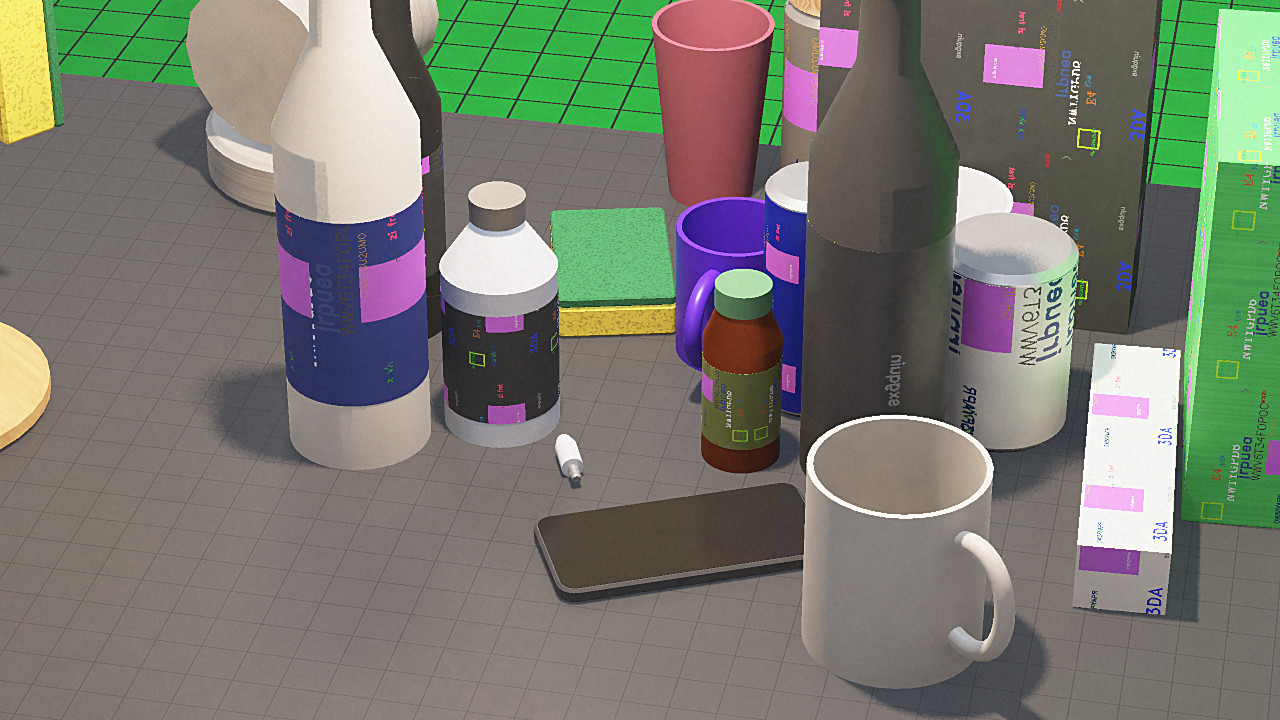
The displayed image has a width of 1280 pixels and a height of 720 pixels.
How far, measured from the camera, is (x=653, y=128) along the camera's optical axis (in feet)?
12.05

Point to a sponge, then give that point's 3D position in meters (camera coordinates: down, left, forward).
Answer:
(613, 272), at (-0.050, 0.015, 1.927)

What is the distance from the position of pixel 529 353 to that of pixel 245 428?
165mm

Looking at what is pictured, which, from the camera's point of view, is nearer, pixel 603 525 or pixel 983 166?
pixel 603 525

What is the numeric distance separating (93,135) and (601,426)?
461 millimetres

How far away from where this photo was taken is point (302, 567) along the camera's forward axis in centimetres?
172.7

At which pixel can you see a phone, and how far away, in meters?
(673, 542), 1.731 meters

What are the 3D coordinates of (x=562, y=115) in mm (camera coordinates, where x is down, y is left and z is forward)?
(-266, 84, 3699)

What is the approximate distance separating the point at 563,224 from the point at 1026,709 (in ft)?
1.58

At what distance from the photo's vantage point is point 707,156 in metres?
2.02

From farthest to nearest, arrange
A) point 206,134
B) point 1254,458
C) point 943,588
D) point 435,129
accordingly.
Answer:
point 206,134 → point 435,129 → point 1254,458 → point 943,588

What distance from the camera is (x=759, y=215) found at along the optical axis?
6.217 feet

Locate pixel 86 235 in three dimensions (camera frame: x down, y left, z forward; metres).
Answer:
(-0.074, 0.328, 2.014)

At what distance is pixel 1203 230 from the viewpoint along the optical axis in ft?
5.80

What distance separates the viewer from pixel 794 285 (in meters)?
1.80

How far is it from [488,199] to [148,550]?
252 millimetres

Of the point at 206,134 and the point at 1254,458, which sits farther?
the point at 206,134

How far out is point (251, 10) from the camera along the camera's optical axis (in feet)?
6.49

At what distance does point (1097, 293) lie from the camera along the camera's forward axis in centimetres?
190.9
